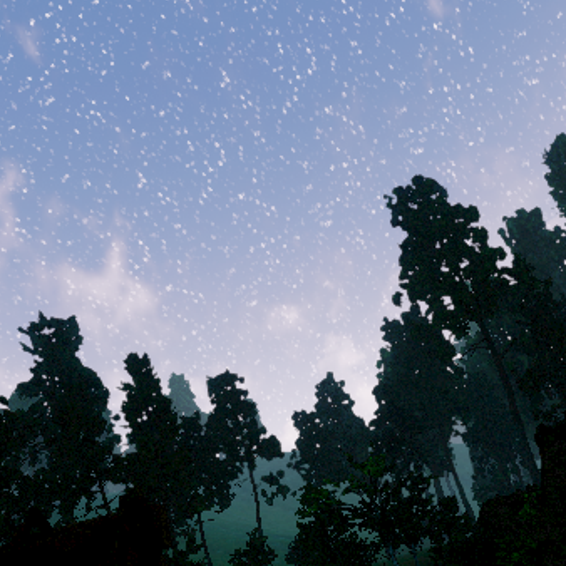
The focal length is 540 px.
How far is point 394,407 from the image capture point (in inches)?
2866

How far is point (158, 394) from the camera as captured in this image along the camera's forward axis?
71019 millimetres

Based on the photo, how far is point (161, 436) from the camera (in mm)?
66172

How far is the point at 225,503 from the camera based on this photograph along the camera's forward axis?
66684 millimetres

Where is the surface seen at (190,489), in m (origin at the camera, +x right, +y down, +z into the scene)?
(-11.79, 26.36, 65.79)

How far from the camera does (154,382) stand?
68.4m

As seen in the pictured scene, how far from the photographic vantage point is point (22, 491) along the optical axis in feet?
169

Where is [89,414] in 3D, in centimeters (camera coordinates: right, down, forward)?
(-2334, 1627, 6544)

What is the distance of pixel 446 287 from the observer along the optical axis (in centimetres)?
7161

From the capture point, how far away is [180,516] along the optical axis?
60.9 metres

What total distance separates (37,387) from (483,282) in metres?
59.8

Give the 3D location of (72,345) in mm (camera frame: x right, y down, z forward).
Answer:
(-29495, 9410, 78068)

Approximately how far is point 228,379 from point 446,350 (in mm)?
31539

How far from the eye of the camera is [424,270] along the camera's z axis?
7510 centimetres
